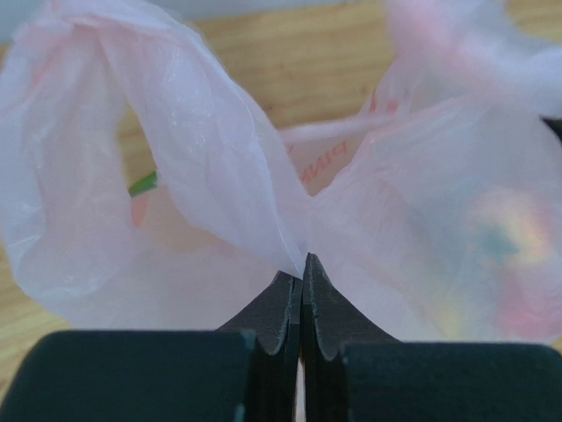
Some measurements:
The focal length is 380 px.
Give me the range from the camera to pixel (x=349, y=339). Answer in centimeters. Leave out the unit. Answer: 7.3
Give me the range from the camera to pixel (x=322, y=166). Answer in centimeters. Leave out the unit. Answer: 38.7
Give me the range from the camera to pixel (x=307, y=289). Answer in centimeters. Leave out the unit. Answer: 10.6
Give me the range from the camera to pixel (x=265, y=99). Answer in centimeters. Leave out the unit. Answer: 38.1
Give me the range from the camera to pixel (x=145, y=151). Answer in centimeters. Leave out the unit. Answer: 35.3
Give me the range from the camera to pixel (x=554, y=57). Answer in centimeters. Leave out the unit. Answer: 15.7
